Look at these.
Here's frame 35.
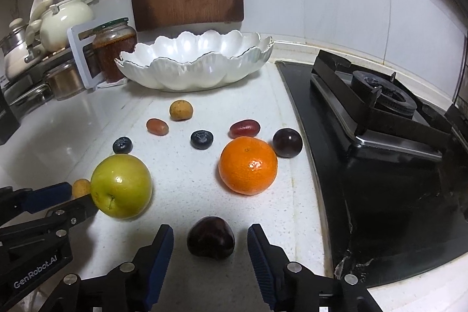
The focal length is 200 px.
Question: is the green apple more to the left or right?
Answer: Left

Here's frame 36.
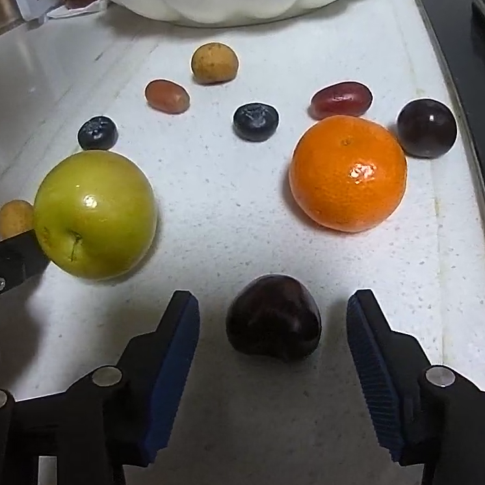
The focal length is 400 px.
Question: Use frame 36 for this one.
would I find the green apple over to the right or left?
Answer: Left

